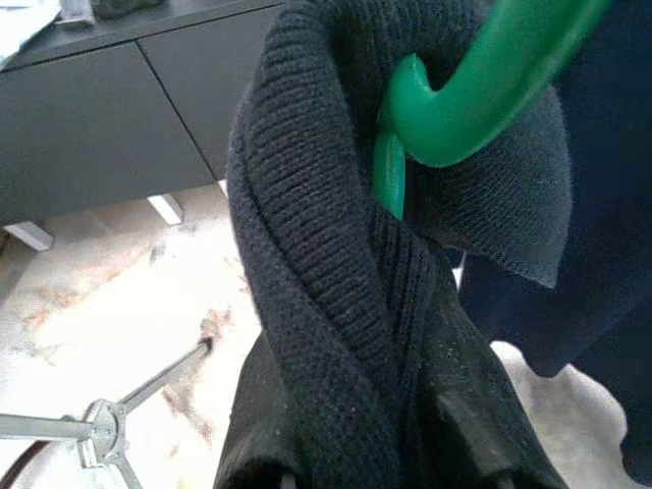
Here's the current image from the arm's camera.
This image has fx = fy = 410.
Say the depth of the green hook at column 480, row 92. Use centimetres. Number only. 6.0
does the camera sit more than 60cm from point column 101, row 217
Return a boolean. True
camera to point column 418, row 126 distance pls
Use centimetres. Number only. 6.1
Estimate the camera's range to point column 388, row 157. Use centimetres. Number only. 7.4
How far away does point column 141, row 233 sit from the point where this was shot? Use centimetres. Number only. 106.6
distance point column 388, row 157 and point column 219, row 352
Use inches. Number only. 33.2
